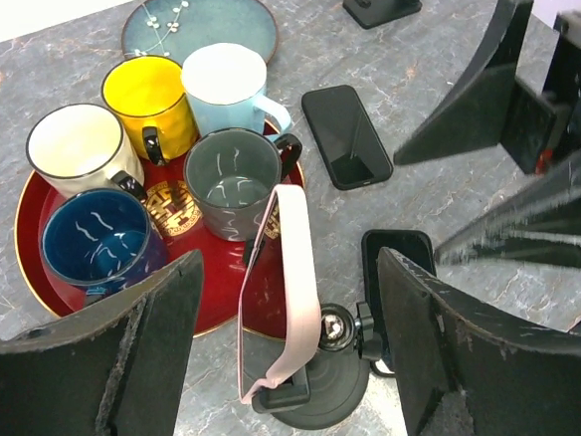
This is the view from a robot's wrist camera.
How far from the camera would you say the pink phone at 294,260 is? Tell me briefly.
The distance between the lens and the pink phone at 294,260 is 14.5cm.

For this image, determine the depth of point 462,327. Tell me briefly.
From where the picture was taken, point 462,327 is about 7.7cm away.

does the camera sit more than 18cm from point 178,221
Yes

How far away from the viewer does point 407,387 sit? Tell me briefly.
Seen from the camera, point 407,387 lies at a depth of 11.4cm.

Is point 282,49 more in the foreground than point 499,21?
No

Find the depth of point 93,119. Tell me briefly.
Point 93,119 appears at a camera distance of 38.2cm.

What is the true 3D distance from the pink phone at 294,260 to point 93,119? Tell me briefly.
A string stretched from the pink phone at 294,260 to point 93,119 would measure 32.8cm.

